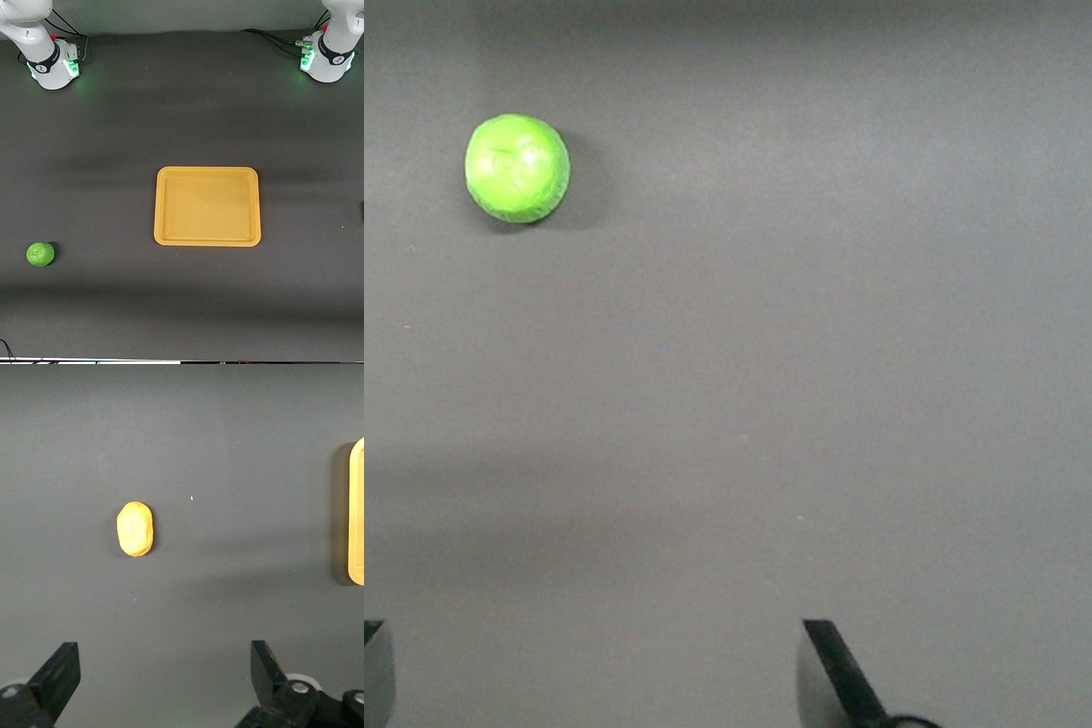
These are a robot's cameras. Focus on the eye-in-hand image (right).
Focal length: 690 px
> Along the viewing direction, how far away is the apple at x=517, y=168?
Estimated at 46.4 centimeters.
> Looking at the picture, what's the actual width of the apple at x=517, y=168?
7.7 centimeters, roughly.
